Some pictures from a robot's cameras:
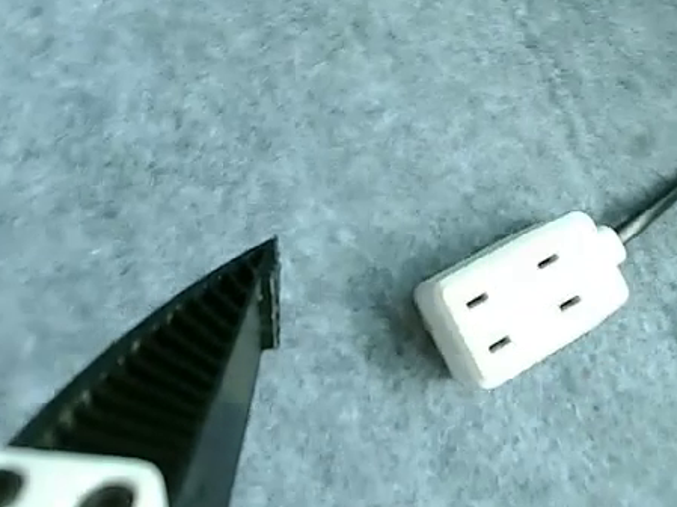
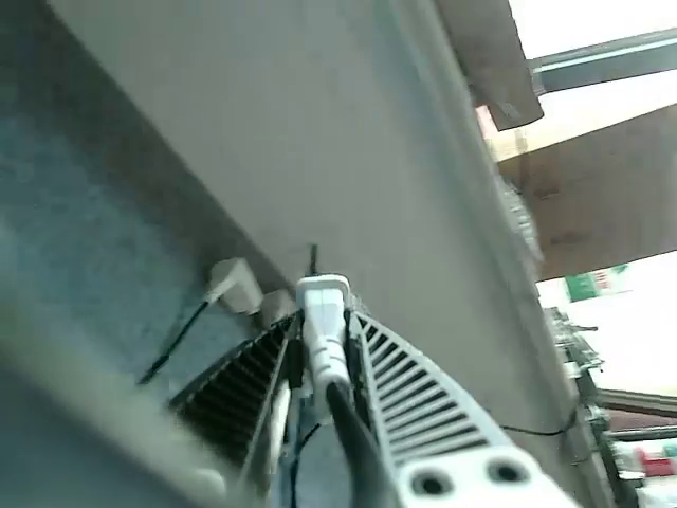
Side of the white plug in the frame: left.
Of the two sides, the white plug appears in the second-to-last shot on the right.
